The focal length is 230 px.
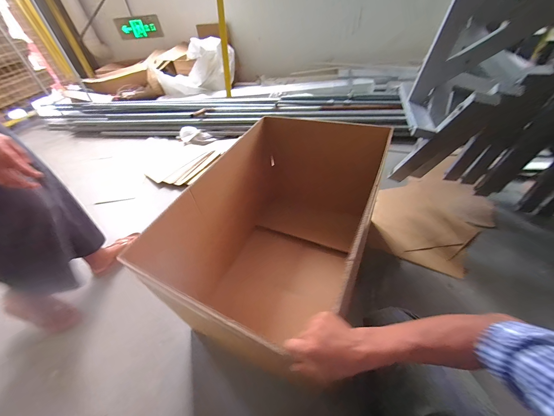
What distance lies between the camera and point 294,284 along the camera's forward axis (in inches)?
34.48

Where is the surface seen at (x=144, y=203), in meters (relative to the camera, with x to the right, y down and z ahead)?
(-0.782, -0.031, 1.394)

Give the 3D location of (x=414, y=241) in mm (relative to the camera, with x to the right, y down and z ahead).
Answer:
(609, 149, 1038)

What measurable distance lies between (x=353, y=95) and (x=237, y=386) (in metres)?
1.884

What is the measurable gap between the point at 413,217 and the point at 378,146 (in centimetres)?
49.4

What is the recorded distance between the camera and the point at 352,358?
1.091ft

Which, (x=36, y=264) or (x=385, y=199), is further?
(x=385, y=199)

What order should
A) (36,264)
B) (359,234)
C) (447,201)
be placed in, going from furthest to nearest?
(447,201), (36,264), (359,234)

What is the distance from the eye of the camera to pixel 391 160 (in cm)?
155.6

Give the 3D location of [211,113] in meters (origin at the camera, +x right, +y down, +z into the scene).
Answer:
(-0.540, -0.779, 1.936)

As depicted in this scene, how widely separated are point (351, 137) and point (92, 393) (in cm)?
124.2

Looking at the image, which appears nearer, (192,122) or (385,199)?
(385,199)

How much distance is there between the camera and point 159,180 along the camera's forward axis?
1512 millimetres

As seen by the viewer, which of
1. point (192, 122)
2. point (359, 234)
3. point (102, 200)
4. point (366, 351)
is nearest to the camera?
point (366, 351)

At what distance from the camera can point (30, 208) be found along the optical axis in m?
0.681

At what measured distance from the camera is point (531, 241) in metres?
1.002

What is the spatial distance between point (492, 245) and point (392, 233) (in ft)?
1.514

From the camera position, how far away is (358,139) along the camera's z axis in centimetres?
89.3

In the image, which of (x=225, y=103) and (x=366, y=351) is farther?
(x=225, y=103)

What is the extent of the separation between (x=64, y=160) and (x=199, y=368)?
185.9 centimetres

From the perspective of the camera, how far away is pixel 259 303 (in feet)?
2.803

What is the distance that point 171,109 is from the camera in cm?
222.4

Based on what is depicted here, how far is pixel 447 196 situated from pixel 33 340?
188.5cm
